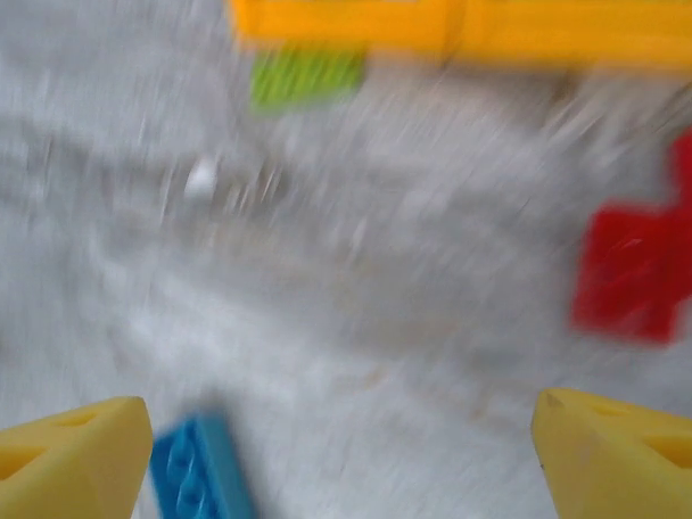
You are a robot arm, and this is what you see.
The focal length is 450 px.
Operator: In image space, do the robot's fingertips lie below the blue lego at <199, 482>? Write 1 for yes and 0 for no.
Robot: 0
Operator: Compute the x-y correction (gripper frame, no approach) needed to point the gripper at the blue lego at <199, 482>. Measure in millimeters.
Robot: Left: 61 mm, down: 104 mm
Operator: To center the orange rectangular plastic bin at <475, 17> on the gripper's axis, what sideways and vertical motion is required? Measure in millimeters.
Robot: Right: 59 mm, up: 80 mm
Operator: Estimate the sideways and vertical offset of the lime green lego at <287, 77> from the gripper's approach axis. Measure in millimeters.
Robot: Left: 28 mm, up: 51 mm
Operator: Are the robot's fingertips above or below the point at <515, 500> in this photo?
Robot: Above
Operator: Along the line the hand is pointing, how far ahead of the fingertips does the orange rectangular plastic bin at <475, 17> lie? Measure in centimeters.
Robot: 14.2 cm
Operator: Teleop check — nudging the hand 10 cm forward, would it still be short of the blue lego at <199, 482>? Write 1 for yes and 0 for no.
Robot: 0
